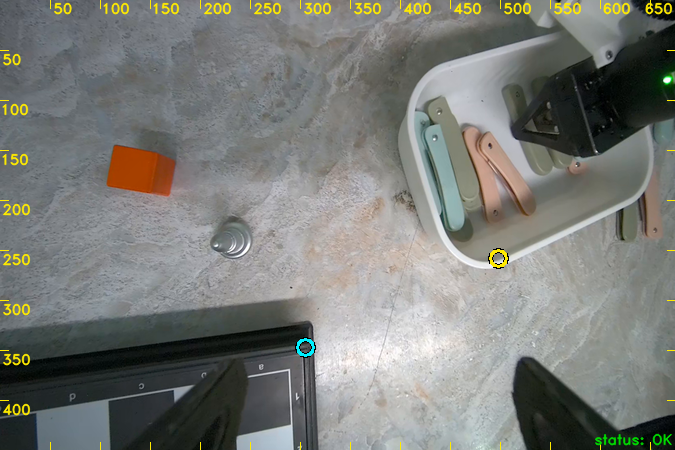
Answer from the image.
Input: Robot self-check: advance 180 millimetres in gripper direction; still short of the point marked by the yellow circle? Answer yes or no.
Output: No
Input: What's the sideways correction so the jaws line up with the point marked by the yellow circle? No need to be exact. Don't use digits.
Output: One hundred two millimetres to the right
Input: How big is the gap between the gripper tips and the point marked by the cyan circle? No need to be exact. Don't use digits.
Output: One hundred forty-one millimetres
